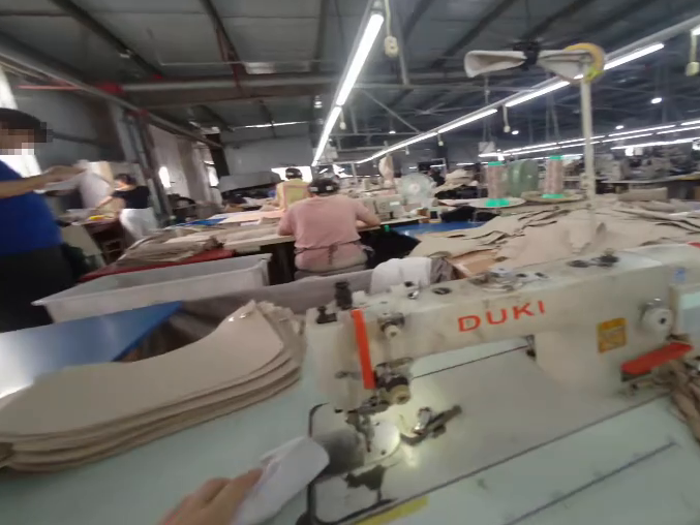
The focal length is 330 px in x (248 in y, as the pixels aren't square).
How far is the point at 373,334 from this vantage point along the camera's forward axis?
1.178 feet

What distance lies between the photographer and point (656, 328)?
37.9cm

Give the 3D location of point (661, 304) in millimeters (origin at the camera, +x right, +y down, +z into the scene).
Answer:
(392, 80, 362)

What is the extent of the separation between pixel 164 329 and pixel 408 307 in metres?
1.058

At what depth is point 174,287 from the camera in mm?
1410

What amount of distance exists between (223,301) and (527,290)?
45.39 inches

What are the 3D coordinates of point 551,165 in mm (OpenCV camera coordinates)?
(434, -276, 615)

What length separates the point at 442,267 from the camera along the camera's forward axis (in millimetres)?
1251

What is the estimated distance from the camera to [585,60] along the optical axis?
19.90 inches

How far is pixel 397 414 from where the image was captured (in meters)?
0.493

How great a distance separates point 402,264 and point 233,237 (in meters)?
1.225

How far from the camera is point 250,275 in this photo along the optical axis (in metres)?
1.559

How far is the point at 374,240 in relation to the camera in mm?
2280

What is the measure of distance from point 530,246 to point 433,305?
0.840m

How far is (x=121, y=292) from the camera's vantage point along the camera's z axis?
1.447 metres

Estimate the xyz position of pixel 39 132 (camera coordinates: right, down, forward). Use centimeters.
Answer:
(-150.9, -88.9, 198.4)
